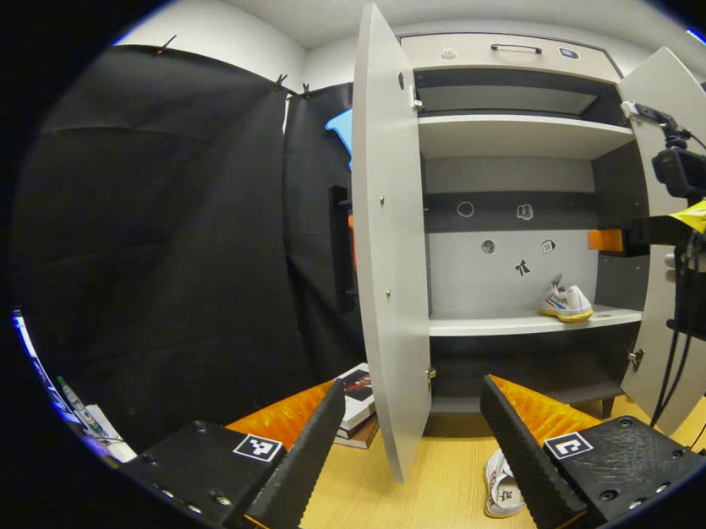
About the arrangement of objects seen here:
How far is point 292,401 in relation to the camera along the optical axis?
0.121 metres

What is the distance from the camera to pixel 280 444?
3.03 inches

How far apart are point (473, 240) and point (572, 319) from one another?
0.337 meters

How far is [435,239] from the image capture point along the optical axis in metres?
0.648

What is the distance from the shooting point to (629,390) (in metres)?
0.268

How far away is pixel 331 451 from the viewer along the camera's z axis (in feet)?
1.603

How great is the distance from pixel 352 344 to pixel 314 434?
3.143 feet

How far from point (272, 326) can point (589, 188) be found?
1.145 meters

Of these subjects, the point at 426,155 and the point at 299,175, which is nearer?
the point at 426,155

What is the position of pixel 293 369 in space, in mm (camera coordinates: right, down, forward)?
(-257, 465, 991)

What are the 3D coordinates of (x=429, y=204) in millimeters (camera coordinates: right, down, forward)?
(189, -173, 645)

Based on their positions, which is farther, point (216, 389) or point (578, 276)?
point (216, 389)

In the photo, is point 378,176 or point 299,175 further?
point 299,175

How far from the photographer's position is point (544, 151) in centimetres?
49.5

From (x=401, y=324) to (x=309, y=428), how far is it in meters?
0.193

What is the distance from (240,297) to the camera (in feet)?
2.844

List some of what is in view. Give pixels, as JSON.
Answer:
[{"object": "wooden floor", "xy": [404, 499]}]

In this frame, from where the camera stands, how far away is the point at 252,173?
89.8cm
